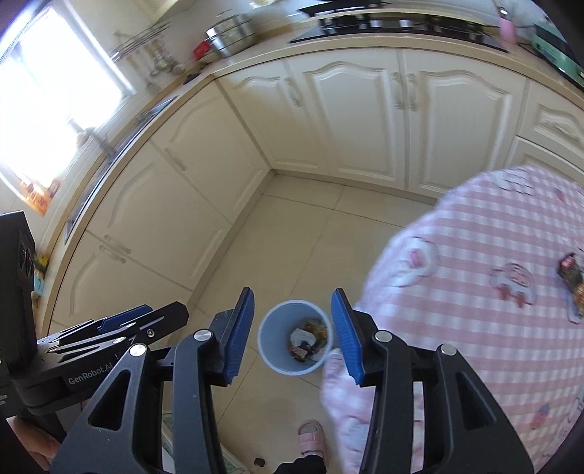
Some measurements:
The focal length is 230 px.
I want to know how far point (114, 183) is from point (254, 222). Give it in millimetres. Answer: 811 millimetres
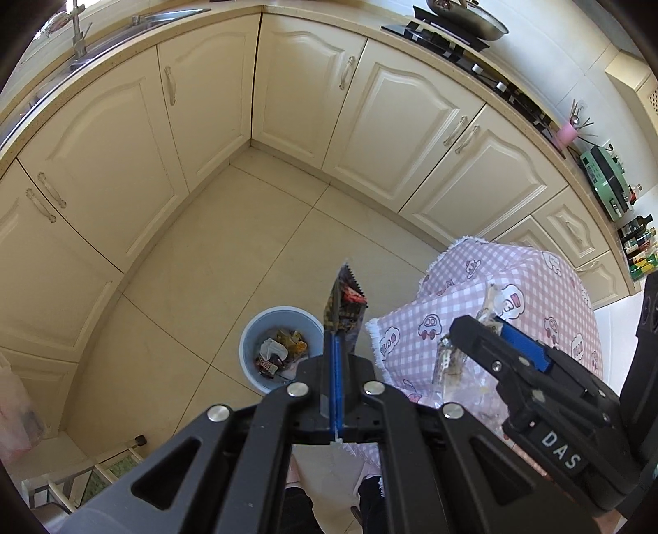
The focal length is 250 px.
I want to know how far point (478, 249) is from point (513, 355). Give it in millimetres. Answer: 563 millimetres
